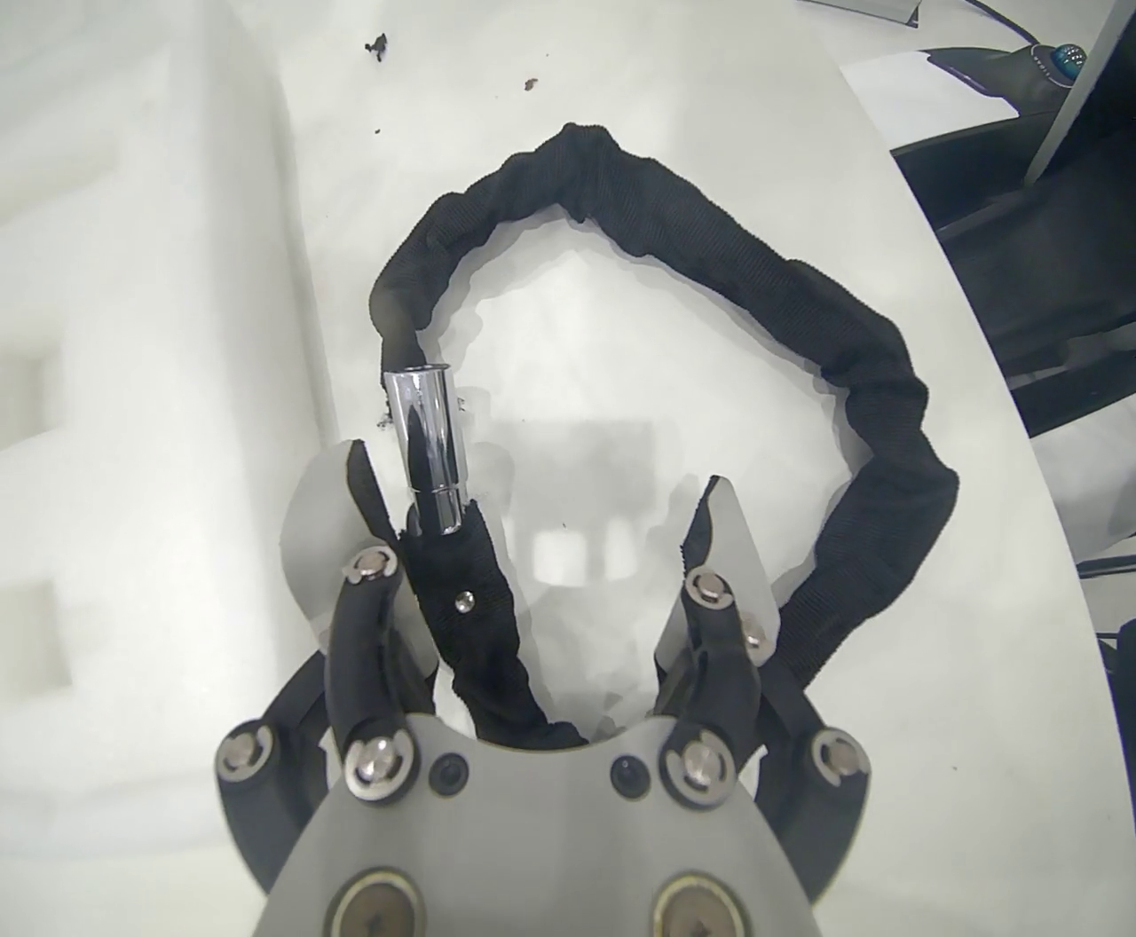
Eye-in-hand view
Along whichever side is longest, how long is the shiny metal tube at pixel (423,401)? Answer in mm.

about 48 millimeters

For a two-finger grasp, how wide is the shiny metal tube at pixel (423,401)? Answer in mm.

about 17 millimeters

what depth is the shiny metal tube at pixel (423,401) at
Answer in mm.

about 116 millimeters

